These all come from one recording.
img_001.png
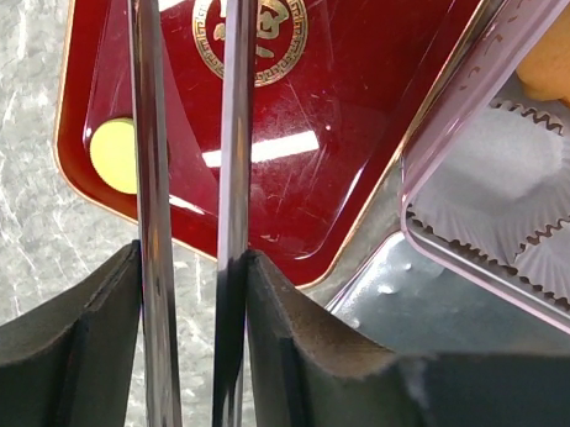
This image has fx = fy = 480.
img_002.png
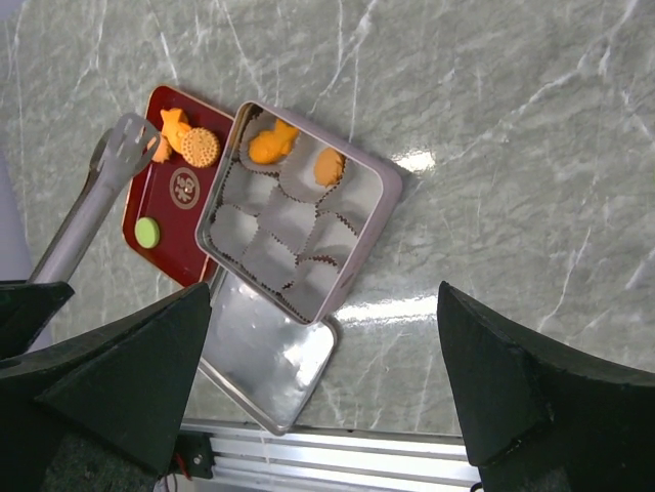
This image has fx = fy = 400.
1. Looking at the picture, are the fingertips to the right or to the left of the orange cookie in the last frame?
right
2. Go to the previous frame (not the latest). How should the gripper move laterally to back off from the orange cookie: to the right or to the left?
left
